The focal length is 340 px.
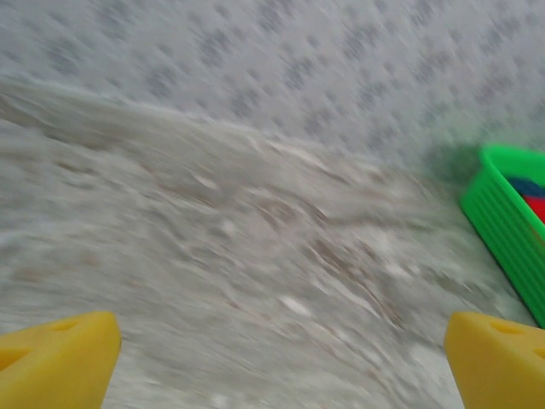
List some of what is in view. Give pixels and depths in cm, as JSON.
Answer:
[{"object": "basket", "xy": [511, 230], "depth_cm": 46.3}]

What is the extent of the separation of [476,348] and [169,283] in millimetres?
277

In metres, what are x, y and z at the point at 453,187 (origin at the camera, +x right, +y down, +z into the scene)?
(0.319, -0.031, 0.600)

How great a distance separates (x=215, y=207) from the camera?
386 millimetres

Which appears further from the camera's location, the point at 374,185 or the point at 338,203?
the point at 374,185

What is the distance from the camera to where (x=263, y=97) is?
0.476m

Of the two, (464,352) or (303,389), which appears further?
(303,389)

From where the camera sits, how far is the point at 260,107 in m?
0.488

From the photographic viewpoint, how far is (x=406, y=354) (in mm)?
350

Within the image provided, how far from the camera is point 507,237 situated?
472mm

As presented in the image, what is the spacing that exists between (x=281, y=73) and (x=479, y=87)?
0.298 metres

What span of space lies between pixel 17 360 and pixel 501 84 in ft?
2.005

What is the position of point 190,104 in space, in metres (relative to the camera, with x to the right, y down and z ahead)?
(-0.123, -0.143, 0.475)

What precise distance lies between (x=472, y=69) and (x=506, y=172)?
0.199 metres

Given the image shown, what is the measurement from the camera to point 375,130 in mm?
539

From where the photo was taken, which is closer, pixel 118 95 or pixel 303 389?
pixel 303 389

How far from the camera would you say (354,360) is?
326mm

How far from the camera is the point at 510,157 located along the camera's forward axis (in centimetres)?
54.5
